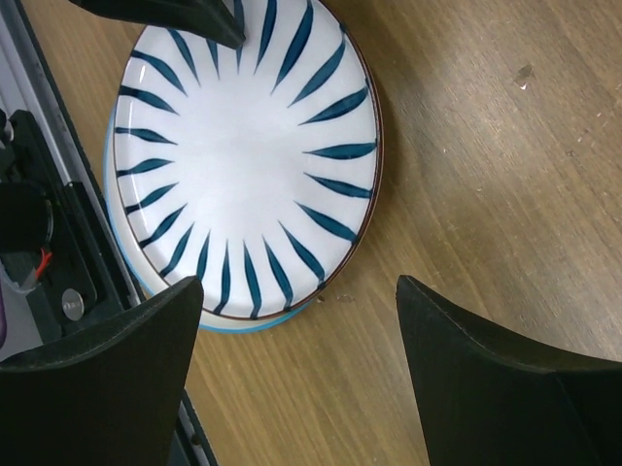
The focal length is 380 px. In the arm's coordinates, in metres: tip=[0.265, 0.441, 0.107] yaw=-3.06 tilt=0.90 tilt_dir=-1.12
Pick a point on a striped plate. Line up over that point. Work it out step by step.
Striped plate: at (247, 150)
Spot straight below the gripper: (365, 260)
Error right in the image: about -0.071 m
Error up in the image: about 0.068 m
Image right, in the arm's axes = (cos(yaw), sin(yaw)) = (cos(-3.06), sin(-3.06)) = (-0.997, -0.082)
Image up, in the arm's axes = (-sin(yaw), cos(yaw)) = (0.082, -0.997)
Move = error right * image right + error up * image up = -0.071 * (-0.997, -0.082) + 0.068 * (0.082, -0.997) = (0.076, -0.062) m
Goal = tip + move = (0.265, 0.441) + (0.076, -0.062) = (0.341, 0.379) m
Distance to move = sqrt(0.076^2 + (-0.062)^2) = 0.098 m
Already lined up (within 0.02 m)? 0.098 >= 0.02, so no
